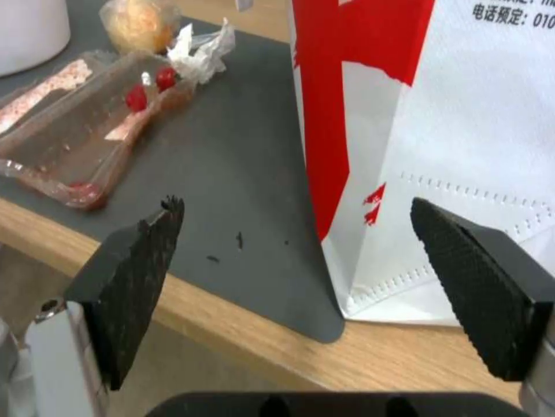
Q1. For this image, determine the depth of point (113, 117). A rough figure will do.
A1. 306 millimetres.

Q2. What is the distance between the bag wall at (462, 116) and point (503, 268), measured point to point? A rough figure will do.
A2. 72 millimetres.

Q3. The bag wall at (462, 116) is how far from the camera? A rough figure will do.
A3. 129 millimetres.

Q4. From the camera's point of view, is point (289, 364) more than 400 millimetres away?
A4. No.

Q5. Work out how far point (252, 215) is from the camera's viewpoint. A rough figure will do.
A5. 258 millimetres.

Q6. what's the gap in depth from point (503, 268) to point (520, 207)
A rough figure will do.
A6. 68 millimetres.

